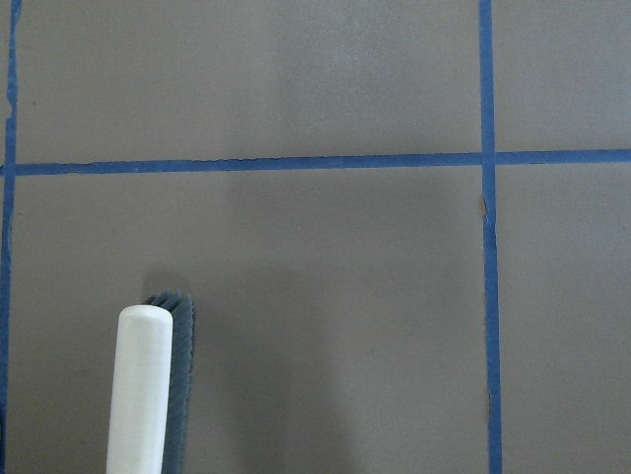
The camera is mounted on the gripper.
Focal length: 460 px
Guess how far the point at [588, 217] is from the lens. Roughly 36 centimeters.
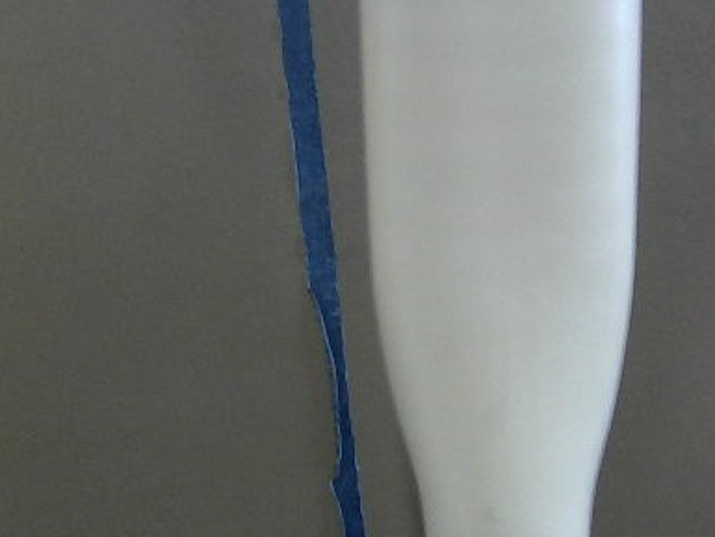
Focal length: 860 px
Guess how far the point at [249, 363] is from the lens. Roughly 29 centimeters.
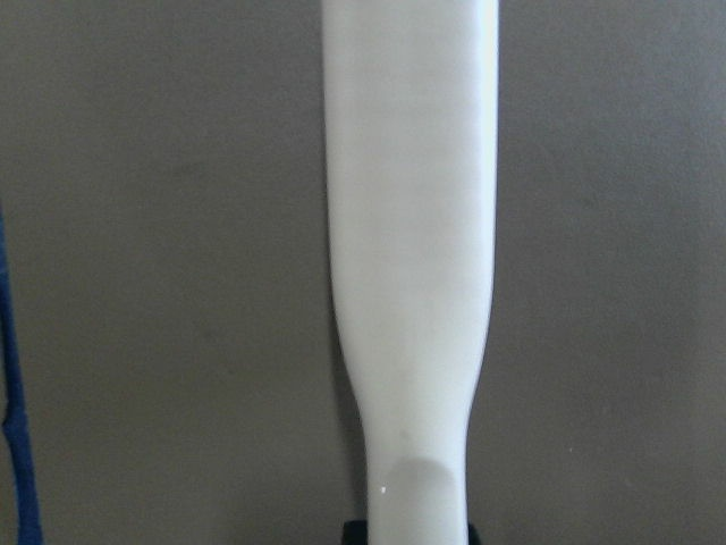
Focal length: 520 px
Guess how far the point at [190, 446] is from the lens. Roughly 19 centimeters.
